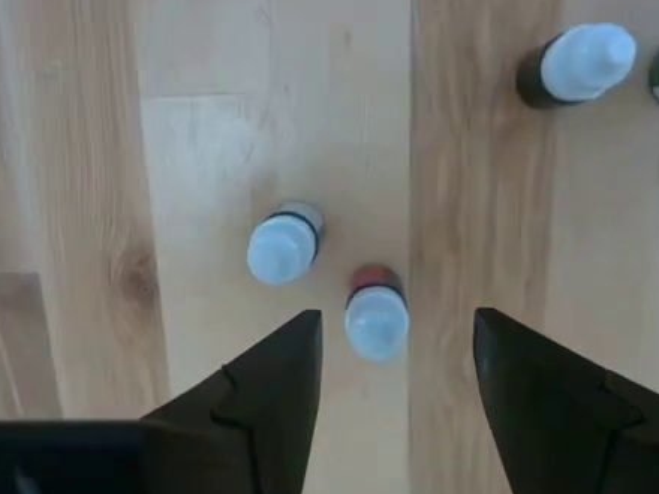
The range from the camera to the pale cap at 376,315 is 5 in.
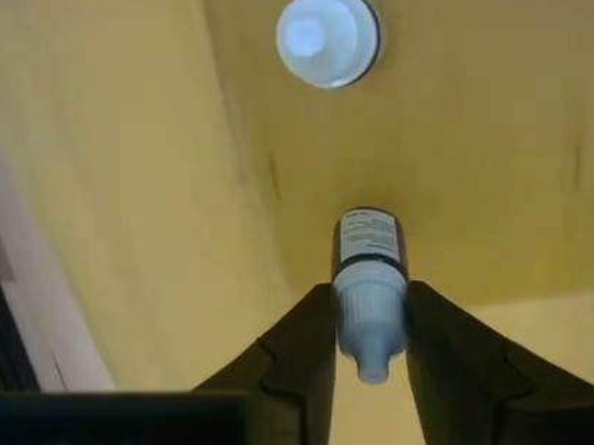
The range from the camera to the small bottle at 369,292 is 4 in.
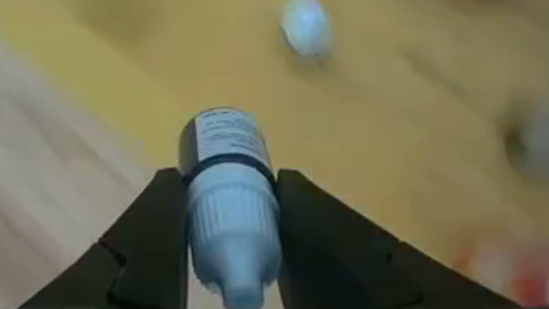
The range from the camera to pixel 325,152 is 10 in.
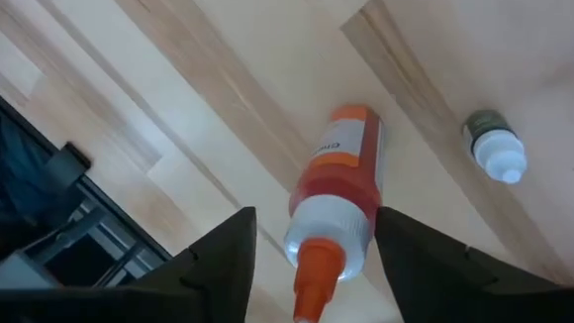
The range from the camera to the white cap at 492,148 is 5 in.
